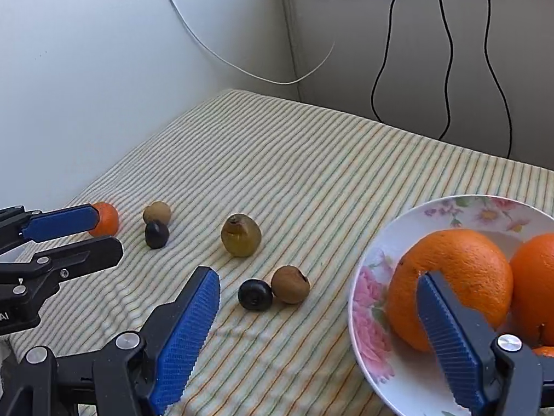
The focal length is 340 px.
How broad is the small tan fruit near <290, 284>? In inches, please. Approx. 1.1in
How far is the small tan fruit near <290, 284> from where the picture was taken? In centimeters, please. Approx. 22.1cm
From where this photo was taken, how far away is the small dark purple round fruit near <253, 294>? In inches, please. Approx. 8.7in
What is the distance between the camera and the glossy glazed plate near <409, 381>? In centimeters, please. Approx. 16.0cm
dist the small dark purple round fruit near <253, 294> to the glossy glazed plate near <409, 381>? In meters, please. Approx. 0.117m
